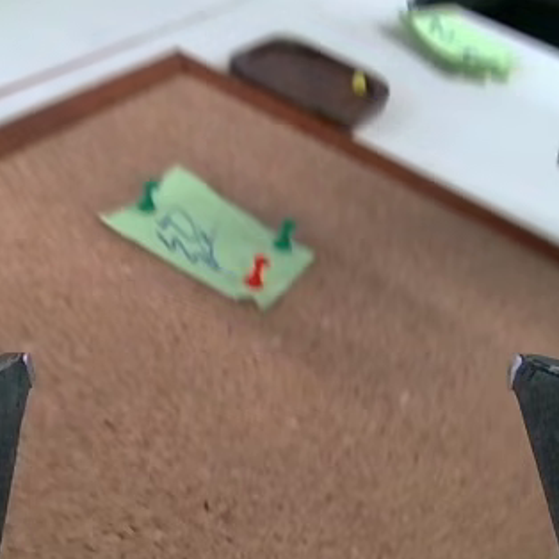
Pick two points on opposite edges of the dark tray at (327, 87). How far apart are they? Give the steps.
Real span: about 9.3 cm
Opposite edges: (245, 48), (379, 111)
Span in the image = sqrt((379 - 245)^2 + (111 - 48)^2) = 148 px
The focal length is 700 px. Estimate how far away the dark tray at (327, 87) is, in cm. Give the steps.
Distance from the camera = focal length * real span / span in the image = 700 * 9.3 / 148 = 44.0 cm
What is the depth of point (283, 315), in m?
0.264
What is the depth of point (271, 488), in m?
0.206
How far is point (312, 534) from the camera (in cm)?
19.8
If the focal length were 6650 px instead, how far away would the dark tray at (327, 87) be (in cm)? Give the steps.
Distance from the camera = focal length * real span / span in the image = 6650 * 9.3 / 148 = 417.9 cm
